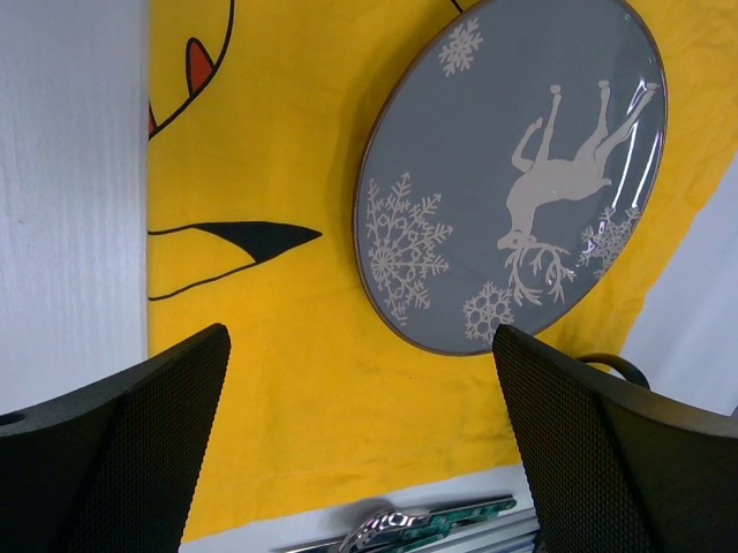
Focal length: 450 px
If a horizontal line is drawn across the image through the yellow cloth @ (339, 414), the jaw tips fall above it.
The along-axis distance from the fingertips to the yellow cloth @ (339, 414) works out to 41 millimeters.
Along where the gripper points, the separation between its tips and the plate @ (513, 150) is 136 millimeters.
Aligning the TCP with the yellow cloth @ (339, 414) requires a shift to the left.
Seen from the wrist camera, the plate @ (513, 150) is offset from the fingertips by 85 millimeters to the right.
